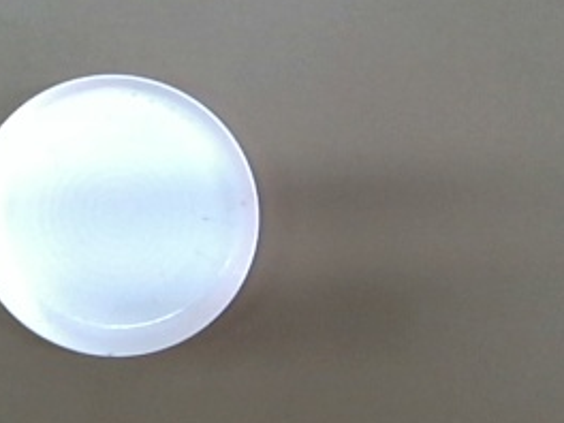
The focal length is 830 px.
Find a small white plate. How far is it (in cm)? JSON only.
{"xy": [116, 216], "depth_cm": 54.7}
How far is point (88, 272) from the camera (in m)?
0.552
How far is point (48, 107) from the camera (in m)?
0.529
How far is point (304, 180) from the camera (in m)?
0.550
